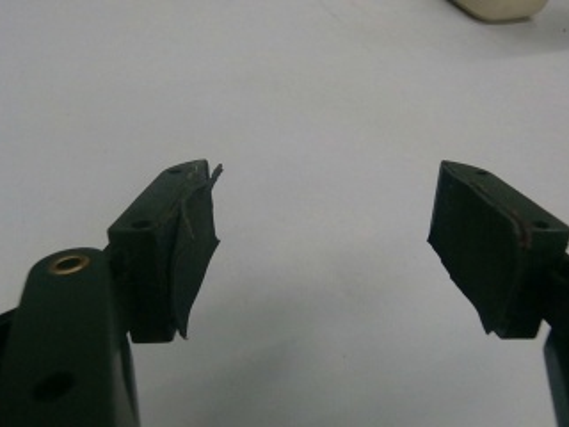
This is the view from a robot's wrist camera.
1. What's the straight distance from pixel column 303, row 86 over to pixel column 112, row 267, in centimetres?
approx 18.5 centimetres
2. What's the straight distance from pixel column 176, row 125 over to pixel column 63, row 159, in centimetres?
approx 5.3 centimetres
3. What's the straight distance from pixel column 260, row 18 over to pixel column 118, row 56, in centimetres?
approx 10.6 centimetres
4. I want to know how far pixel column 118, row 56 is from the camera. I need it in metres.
Estimated at 0.230 metres.
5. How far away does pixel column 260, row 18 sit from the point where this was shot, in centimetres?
27.9 centimetres from the camera.
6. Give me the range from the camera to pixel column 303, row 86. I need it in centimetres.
Approximately 23.3 centimetres.
